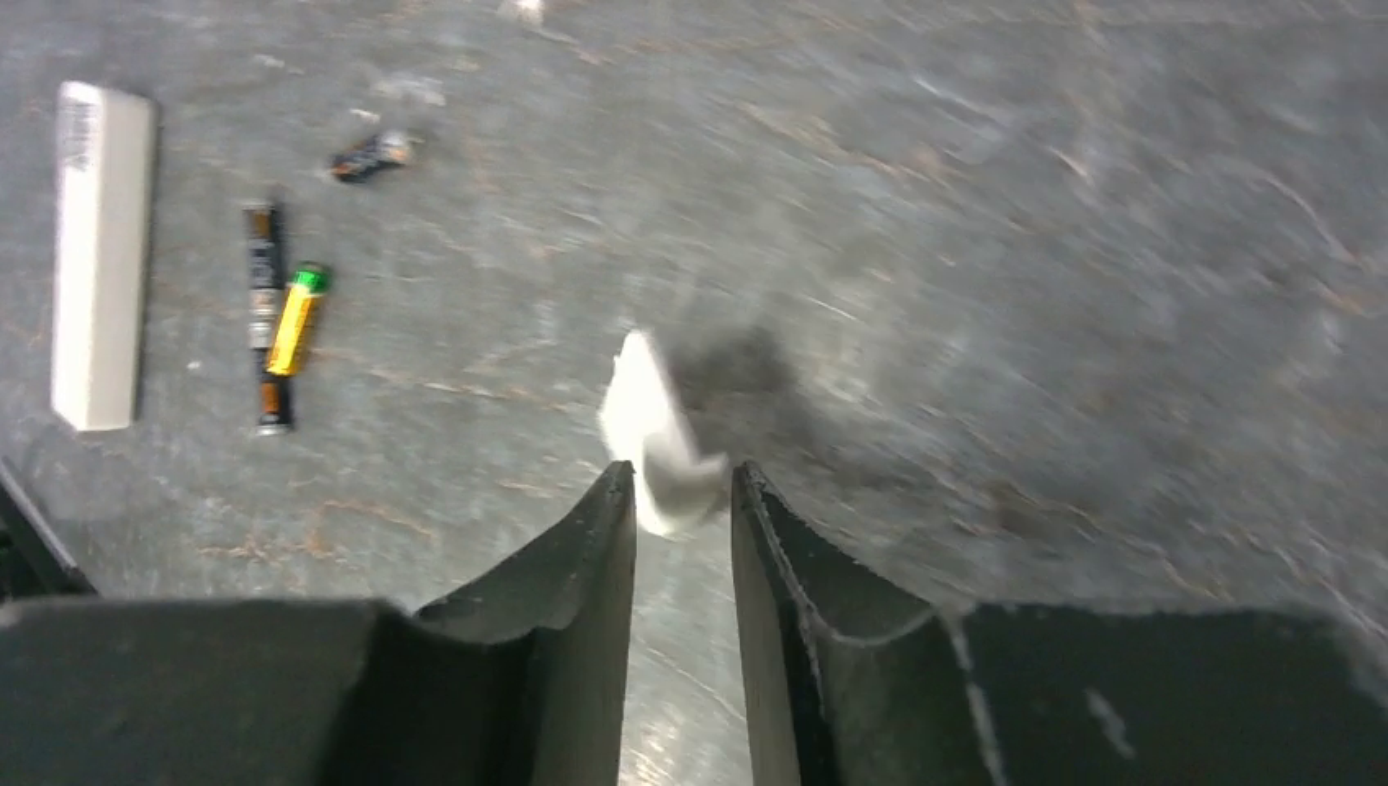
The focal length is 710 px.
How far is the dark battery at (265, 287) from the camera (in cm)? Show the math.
Physical size ~ 8.3 cm
Edge pixels: (261, 201), (273, 433)
Size in the image = sqrt((273 - 261)**2 + (433 - 201)**2) = 232 px
Distance = focal length * physical size / size in the image = 710 * 8.3 / 232 = 25.4 cm
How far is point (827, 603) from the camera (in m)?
0.077
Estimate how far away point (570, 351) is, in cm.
18.8
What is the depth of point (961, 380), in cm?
13.7
